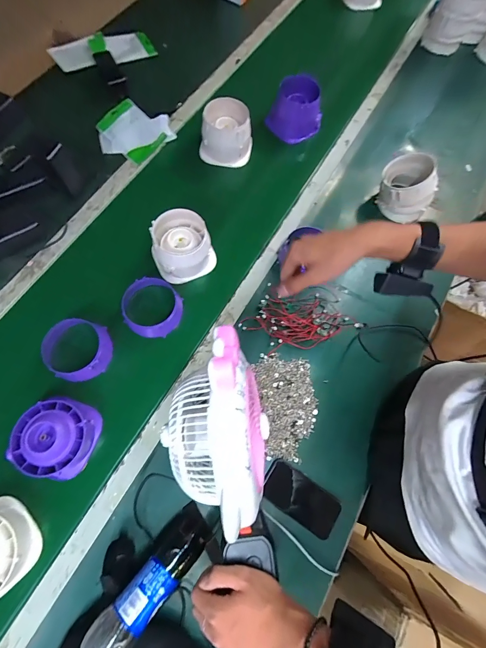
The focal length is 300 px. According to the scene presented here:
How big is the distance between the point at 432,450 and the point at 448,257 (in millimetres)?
260

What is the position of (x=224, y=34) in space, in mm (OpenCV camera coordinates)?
(-69, -1069, 1120)

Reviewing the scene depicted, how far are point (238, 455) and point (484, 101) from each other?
1257 millimetres

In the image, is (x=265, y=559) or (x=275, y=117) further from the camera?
(x=275, y=117)

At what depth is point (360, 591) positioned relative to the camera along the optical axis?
483mm

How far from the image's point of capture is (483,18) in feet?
3.219

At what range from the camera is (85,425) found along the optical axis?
22.48 inches

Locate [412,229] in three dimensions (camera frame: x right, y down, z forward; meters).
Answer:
(0.206, -0.114, 0.368)

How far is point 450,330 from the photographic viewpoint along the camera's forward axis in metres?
0.951

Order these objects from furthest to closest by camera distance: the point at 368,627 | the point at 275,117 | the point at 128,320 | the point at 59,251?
the point at 275,117 > the point at 59,251 > the point at 128,320 > the point at 368,627

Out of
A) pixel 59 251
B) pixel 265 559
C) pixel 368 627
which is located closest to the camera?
pixel 368 627

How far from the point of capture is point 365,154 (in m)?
0.908

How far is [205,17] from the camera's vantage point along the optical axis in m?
1.057

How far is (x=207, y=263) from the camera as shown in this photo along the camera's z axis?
0.708 m

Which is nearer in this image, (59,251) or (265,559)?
(265,559)

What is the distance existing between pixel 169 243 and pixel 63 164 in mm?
312

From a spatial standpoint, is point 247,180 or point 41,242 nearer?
point 41,242

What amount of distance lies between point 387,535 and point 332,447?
6.52 inches

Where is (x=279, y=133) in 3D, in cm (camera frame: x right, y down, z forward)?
(11.1, -57.7, 91.9)

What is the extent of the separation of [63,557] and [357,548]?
0.637m

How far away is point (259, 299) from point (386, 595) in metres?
0.555

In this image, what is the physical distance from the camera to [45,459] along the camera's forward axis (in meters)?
0.531

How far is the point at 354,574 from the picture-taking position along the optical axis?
1.707 feet
